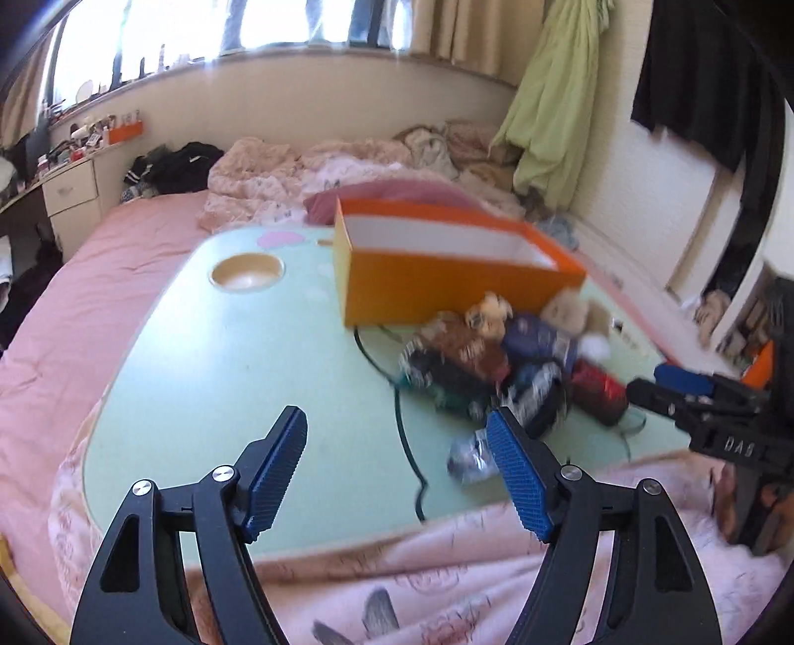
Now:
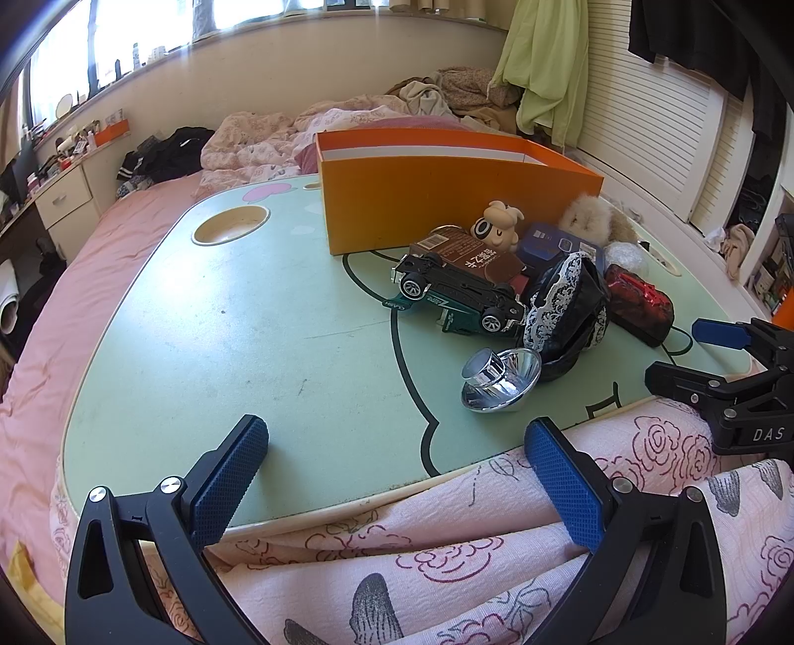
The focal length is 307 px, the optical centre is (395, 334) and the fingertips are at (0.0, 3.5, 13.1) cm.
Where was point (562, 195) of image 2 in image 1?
[547, 288]
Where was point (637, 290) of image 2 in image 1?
[599, 381]
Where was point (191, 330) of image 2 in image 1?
[214, 379]
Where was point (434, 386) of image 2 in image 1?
[427, 456]
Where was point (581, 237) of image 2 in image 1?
[559, 327]
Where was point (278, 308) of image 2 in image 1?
[297, 372]
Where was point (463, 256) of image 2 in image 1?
[458, 348]
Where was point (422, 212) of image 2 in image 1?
[426, 298]
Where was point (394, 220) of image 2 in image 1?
[402, 304]
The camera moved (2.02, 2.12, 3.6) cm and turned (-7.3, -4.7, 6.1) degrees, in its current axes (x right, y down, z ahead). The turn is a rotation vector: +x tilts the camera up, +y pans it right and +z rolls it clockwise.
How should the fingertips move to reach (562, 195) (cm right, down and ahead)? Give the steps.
Match in image 1: (547, 288)
Lens distortion: too large to triangulate
Estimated depth ≈ 20.6 cm
Right of the camera ≈ 13.7 cm
Down from the camera ≈ -11.4 cm
Offset = (right, down, depth) - fingertips = (13.7, -11.4, 20.6) - (0.0, 3.5, 13.1) = (13.7, -14.9, 7.5) cm
Would closing now pinch that exact spot? no
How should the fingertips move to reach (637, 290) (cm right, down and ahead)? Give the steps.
Match in image 1: (599, 381)
Lens distortion: too large to triangulate
Estimated depth ≈ 15.1 cm
Right of the camera ≈ 15.7 cm
Down from the camera ≈ -2.8 cm
Offset = (right, down, depth) - fingertips = (15.7, -2.8, 15.1) - (0.0, 3.5, 13.1) = (15.7, -6.3, 2.0) cm
Would closing now pinch that exact spot? no
